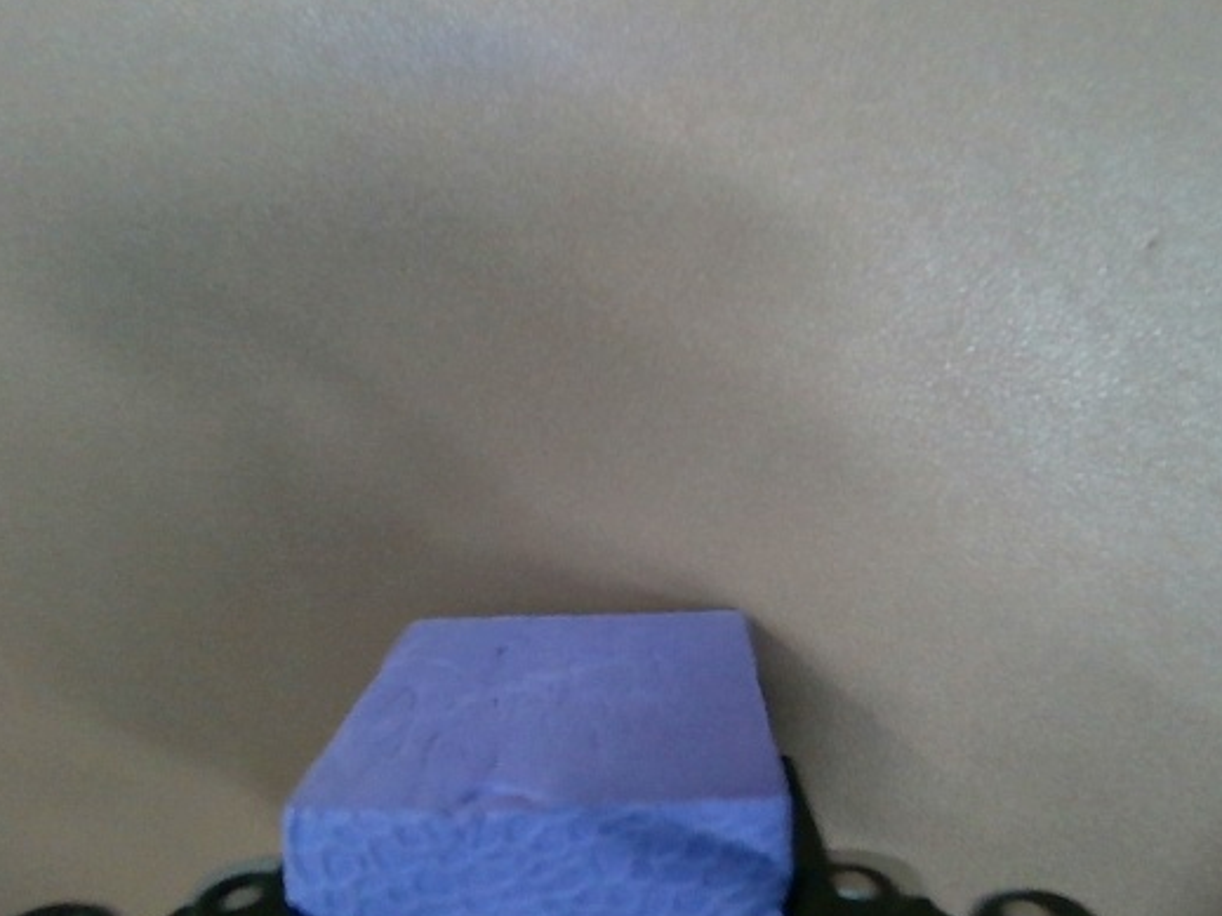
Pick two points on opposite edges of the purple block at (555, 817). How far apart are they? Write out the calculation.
Physical size ~ 5.8 cm
Edges: (286, 817), (789, 817)
Apparent size = 789 - 286 = 503 px
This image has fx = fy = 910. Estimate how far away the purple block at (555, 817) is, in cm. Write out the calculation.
Distance = focal length * physical size / apparent size = 910 * 5.8 / 503 = 10.5 cm
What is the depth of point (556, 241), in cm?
14.9
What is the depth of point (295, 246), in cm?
15.4
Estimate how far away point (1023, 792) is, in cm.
15.8
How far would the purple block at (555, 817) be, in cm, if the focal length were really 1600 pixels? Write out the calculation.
Distance = focal length * physical size / apparent size = 1600 * 5.8 / 503 = 18.4 cm
